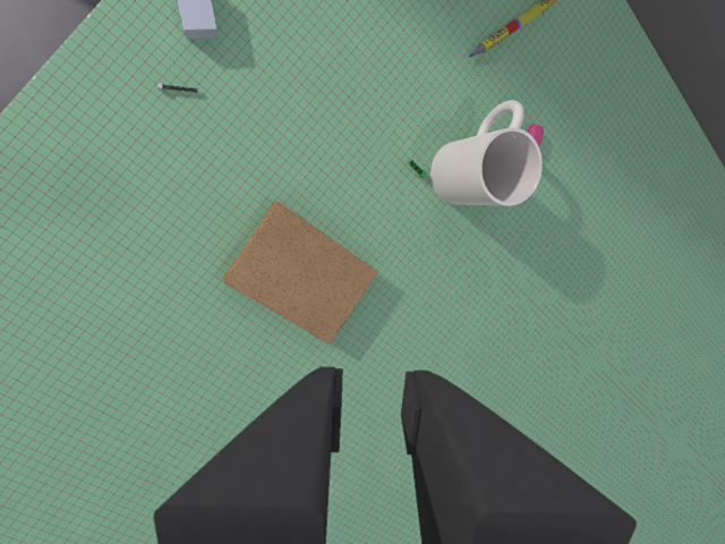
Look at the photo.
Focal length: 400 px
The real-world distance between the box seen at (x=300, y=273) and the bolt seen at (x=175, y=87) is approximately 19.7 centimeters.
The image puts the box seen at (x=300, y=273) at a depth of 39.5 centimeters.
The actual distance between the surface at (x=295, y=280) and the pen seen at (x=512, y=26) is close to 35.8 centimeters.
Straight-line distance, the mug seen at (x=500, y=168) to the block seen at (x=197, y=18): 31.8 centimeters.
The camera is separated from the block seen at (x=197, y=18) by 33.4 centimeters.
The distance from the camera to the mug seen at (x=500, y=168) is 43.6 centimeters.
